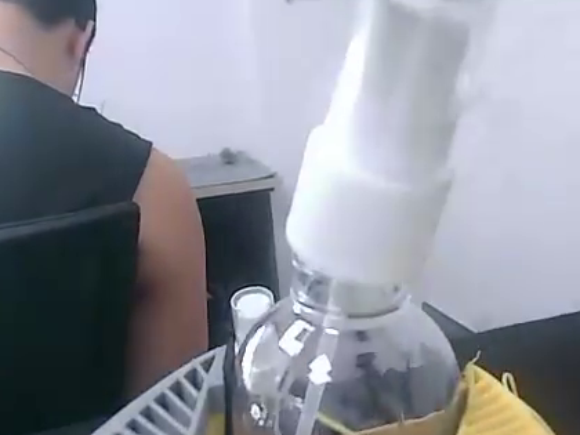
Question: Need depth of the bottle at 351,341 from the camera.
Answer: Looks like 10.6 centimetres.

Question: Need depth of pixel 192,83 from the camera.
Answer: Looks like 189.3 centimetres.

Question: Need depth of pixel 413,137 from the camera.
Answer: Looks like 9.0 centimetres.

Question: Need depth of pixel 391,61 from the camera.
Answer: Looks like 8.6 centimetres.

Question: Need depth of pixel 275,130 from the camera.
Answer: Looks like 181.5 centimetres.

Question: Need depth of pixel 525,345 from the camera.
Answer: Looks like 55.1 centimetres.

